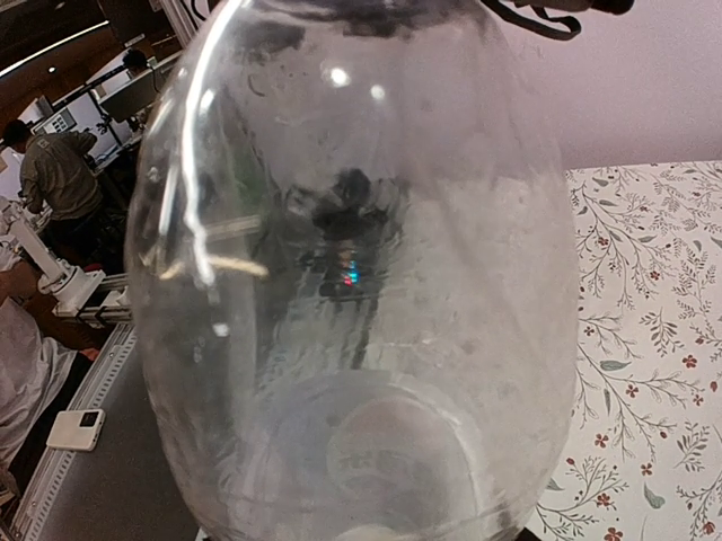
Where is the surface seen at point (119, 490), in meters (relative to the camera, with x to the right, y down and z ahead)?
(-0.341, 0.311, 0.402)

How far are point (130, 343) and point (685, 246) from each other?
934mm

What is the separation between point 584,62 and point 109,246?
338.3cm

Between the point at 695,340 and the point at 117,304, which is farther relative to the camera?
the point at 117,304

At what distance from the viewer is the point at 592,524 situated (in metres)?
0.234

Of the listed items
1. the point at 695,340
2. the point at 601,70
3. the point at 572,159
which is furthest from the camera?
the point at 572,159

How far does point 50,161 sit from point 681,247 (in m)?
2.836

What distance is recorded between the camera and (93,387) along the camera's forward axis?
0.586 meters

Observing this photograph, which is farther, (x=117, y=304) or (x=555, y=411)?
(x=117, y=304)

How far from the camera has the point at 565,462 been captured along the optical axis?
285mm

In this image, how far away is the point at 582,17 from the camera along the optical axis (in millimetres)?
444

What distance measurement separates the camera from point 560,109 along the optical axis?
56.1cm

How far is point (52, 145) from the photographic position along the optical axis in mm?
1815

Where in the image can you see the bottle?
(361, 282)

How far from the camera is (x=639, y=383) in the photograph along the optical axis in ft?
1.000

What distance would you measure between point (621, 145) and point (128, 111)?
1.114 metres

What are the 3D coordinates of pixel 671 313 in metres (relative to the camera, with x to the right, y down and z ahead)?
(0.352, 0.051, 0.338)

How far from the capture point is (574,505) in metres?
0.253
